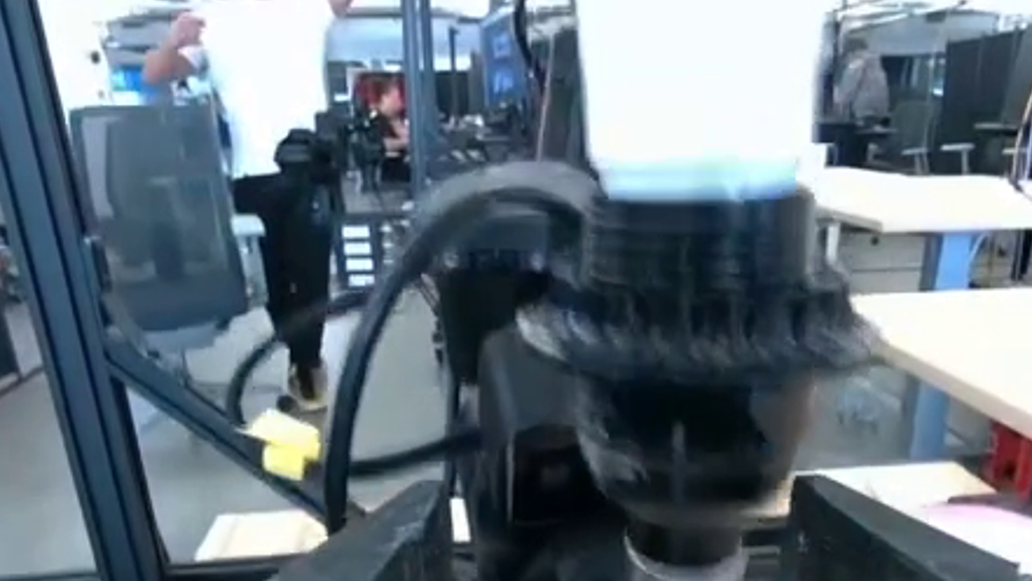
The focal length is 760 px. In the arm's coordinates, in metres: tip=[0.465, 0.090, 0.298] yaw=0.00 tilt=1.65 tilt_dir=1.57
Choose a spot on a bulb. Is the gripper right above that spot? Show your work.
Bulb: pixel (700, 48)
Where the gripper would land: below the image
Error right in the image ≈ 0.014 m
Error up in the image ≈ 0.012 m
Image right, in the arm's axes = (cos(yaw), sin(yaw)) = (cos(0.00), sin(0.00)) = (1.000, 0.000)
Image up, in the arm's axes = (-sin(yaw), cos(yaw)) = (0.000, 1.000)
Move = error right · image right + error up · image up = 0.014 · (1.000, 0.000) + 0.012 · (0.000, 1.000) = (0.014, 0.012) m
New position = tip + move = (0.465, 0.090) + (0.014, 0.012) = (0.479, 0.102) m
Distance to move = √(0.014² + 0.012²) = 0.018 m
Lined up (within 0.02 m)? 0.018 < 0.02, so yes
